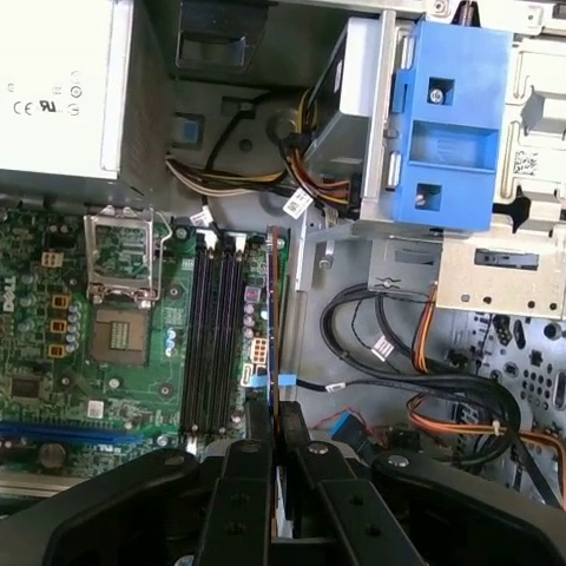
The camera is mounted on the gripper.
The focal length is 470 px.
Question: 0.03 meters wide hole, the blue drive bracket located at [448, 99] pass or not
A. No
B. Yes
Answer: A.

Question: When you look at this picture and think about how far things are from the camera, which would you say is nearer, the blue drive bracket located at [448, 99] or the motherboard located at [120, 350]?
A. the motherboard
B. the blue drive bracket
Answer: B.

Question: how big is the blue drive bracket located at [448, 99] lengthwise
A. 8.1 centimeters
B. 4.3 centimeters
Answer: A.

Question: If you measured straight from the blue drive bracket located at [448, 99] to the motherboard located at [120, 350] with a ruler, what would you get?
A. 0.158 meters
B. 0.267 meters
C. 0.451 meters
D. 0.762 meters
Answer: B.

